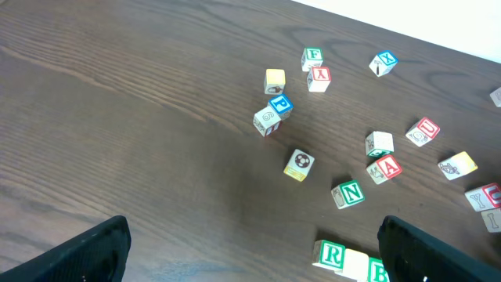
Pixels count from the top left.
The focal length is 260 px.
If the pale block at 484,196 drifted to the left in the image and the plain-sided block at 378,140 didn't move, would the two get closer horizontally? yes
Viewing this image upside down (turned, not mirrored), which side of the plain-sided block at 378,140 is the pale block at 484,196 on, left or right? left
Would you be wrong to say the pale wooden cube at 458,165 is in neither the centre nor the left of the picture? no
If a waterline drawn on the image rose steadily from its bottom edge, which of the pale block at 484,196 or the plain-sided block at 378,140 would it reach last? the plain-sided block
